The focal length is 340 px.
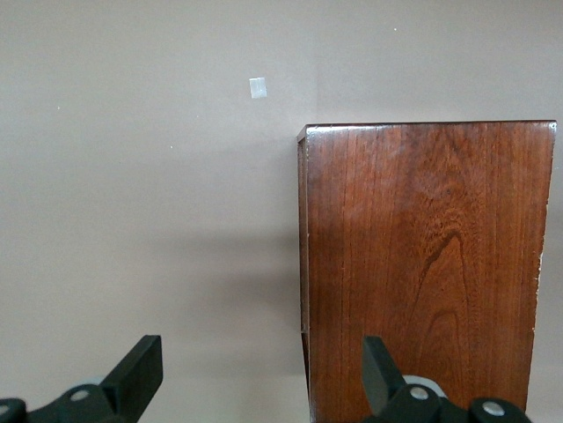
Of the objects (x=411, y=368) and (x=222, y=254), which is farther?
(x=222, y=254)

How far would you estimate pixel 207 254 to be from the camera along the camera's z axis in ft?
1.894

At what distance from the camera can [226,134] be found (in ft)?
1.790

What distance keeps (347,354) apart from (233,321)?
0.879 feet

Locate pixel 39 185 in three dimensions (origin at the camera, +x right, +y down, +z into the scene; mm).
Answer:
(-402, -49, 553)

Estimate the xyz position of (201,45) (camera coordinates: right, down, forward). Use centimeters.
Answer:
(-12.8, -26.2, 52.3)

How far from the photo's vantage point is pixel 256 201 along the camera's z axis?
0.564 meters

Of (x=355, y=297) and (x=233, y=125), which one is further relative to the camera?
(x=233, y=125)

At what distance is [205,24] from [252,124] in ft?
0.542

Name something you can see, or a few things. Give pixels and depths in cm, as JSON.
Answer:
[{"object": "wooden box", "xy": [426, 263], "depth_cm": 36.8}]

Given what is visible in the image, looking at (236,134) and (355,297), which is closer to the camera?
(355,297)

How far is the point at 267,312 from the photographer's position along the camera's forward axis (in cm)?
59.6

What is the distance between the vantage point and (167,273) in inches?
22.89

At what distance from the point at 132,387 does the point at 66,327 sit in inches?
23.21

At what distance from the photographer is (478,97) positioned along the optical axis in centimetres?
54.2

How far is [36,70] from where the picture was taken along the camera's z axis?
52.4 cm

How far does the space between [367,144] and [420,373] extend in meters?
0.268

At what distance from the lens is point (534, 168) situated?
35.3cm
